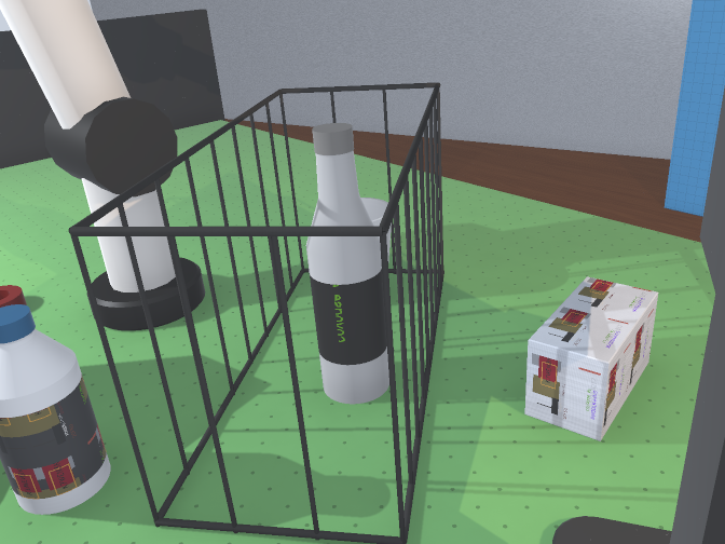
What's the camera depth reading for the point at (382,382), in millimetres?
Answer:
559
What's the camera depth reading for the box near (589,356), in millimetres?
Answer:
467
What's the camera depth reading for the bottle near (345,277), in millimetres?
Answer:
503
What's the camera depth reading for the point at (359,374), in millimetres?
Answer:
542
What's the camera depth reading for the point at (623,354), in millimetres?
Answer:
488
